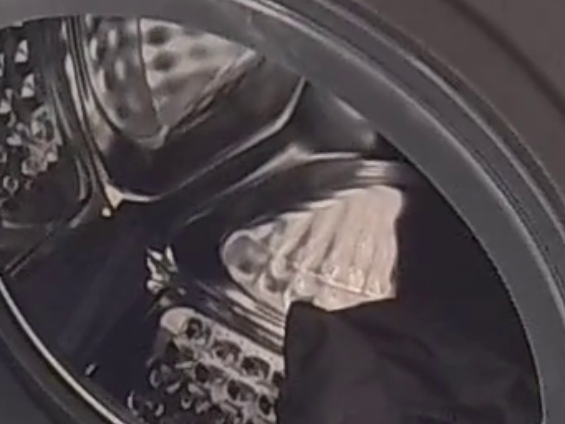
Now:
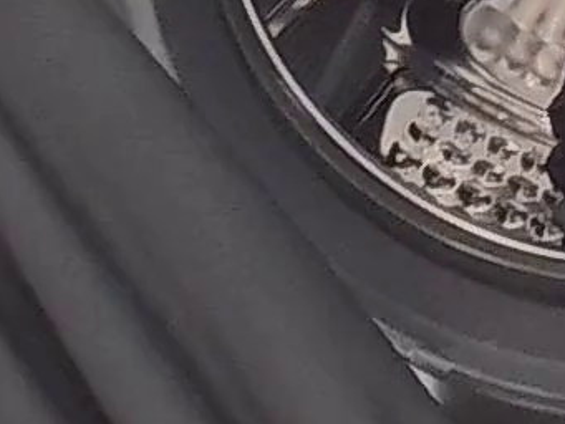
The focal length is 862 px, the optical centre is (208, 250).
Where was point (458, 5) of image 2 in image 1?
[220, 234]
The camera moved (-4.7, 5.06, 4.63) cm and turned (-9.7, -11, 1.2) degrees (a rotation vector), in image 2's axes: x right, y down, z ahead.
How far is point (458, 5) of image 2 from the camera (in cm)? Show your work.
Match in image 1: (220, 234)
Lens distortion: too large to triangulate
Estimated depth ≈ 58.8 cm
